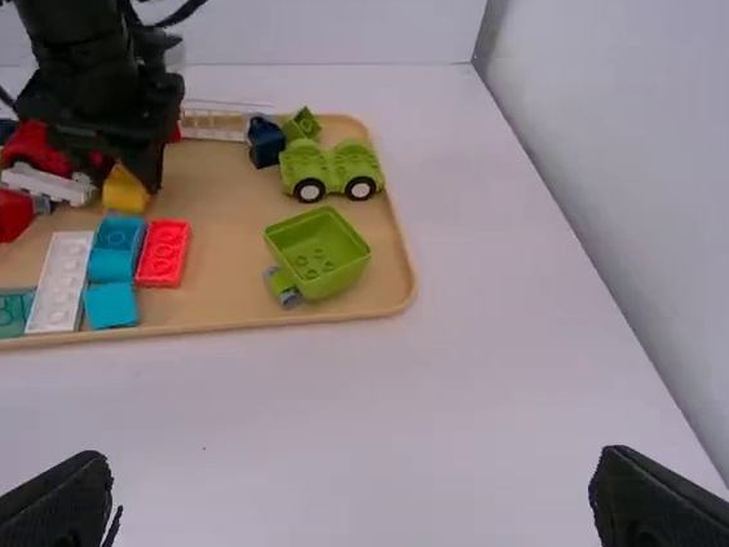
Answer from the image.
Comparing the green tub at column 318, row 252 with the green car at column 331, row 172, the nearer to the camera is the green tub.
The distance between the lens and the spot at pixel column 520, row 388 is 38 cm.
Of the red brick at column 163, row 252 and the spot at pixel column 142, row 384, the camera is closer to the spot at pixel column 142, row 384.
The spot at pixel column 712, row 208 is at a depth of 38 cm.
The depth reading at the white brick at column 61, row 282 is 37 cm.
